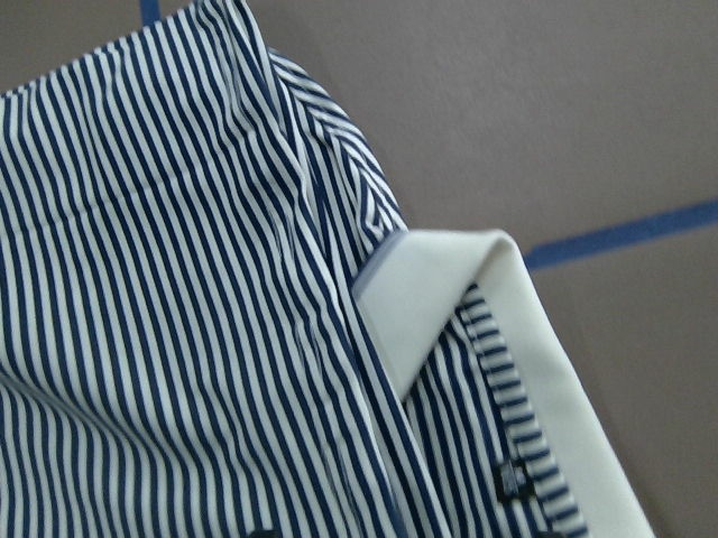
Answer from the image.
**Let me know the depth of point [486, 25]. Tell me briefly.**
Roughly 23 centimetres.

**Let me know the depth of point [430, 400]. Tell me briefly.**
Roughly 20 centimetres.

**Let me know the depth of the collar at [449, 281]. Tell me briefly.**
Roughly 20 centimetres.

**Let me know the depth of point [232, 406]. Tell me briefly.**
Roughly 20 centimetres.

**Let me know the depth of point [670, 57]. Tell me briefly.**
Roughly 22 centimetres.

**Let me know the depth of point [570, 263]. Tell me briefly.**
Roughly 20 centimetres.

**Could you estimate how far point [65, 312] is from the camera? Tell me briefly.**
22 centimetres.

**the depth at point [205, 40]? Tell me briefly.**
Somewhere near 24 centimetres.

